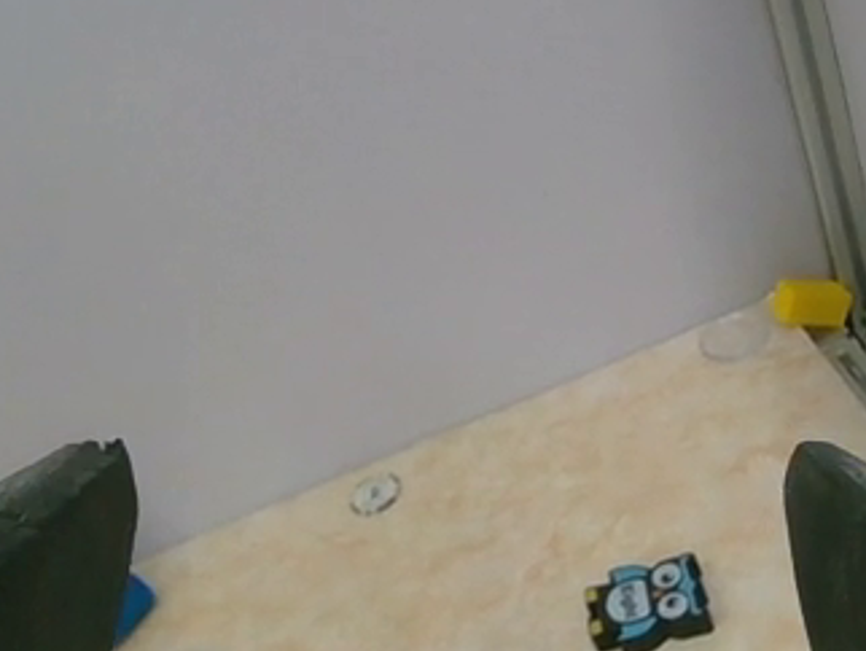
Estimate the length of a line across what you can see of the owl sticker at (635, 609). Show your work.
True size: about 6.9 cm
Edges: (590, 619), (706, 595)
Size in the image = sqrt((706 - 590)^2 + (619 - 595)^2) = 118 px
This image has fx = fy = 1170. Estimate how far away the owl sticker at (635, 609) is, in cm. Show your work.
Depth = focal length * true size / size in the image = 1170 * 6.9 / 118 = 68.4 cm
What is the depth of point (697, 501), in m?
0.753
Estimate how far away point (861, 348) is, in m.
0.840
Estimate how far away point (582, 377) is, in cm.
90.2
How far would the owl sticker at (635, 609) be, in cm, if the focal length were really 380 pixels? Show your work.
Depth = focal length * true size / size in the image = 380 * 6.9 / 118 = 22.2 cm
